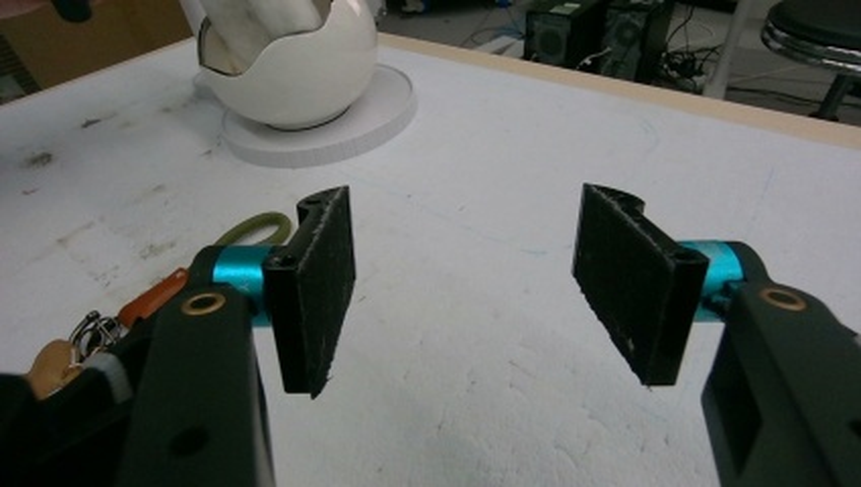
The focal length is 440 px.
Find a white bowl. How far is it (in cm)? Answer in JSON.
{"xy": [303, 82], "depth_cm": 30.1}
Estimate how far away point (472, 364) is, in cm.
19.8
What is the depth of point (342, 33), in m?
0.294
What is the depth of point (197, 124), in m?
0.401
